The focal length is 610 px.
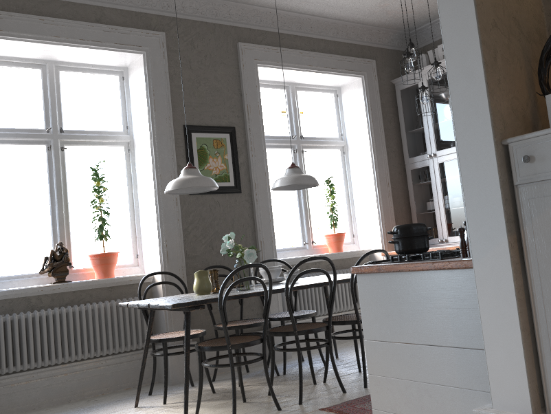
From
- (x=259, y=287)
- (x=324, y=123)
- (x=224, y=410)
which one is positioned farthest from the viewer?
(x=324, y=123)

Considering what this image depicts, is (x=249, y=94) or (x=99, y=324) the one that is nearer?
(x=99, y=324)

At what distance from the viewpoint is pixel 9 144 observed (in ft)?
16.0

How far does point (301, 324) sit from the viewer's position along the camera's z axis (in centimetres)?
437

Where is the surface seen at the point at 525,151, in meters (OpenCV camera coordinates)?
(0.91, -0.20, 2.19)

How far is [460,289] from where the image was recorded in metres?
2.48

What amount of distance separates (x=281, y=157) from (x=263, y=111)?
88 cm

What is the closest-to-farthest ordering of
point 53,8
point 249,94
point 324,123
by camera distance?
point 53,8
point 249,94
point 324,123

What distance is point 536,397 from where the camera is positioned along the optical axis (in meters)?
2.19

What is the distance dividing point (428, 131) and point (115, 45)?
330 centimetres

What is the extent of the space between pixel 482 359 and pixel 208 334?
317 cm

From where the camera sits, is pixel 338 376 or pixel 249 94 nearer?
pixel 338 376

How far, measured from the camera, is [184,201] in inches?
207

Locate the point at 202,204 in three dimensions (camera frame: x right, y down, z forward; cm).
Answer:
(-64, -2, 534)

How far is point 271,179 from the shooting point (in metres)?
10.6

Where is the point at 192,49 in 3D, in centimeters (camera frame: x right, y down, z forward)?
(-75, -142, 547)

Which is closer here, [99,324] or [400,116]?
[99,324]

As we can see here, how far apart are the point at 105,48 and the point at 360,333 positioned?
3053mm

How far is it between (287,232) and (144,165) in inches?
221

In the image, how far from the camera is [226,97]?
561 centimetres

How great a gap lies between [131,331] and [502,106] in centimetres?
367

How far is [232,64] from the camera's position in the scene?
5687 mm

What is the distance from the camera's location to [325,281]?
431cm
